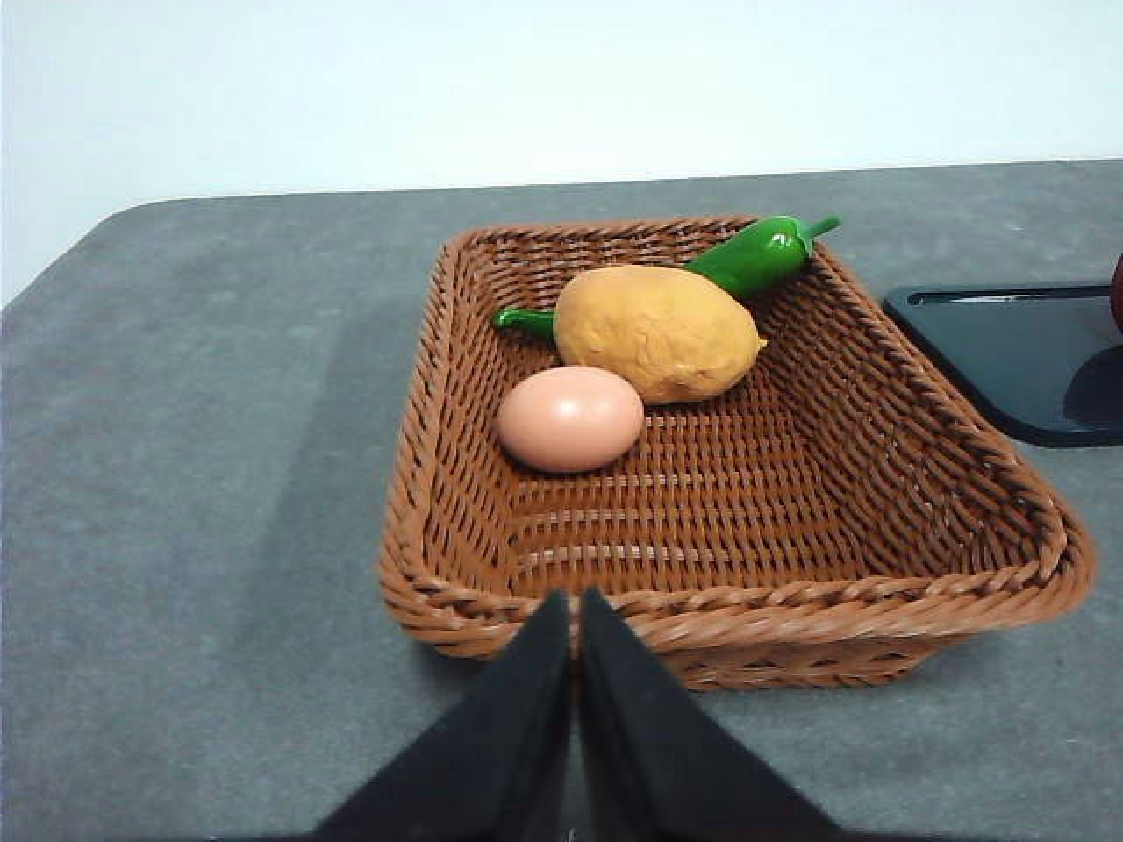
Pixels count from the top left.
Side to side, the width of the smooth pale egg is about 5.9 cm.
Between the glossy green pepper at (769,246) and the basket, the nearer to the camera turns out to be the basket.
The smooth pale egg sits 31.2 cm from the camera.
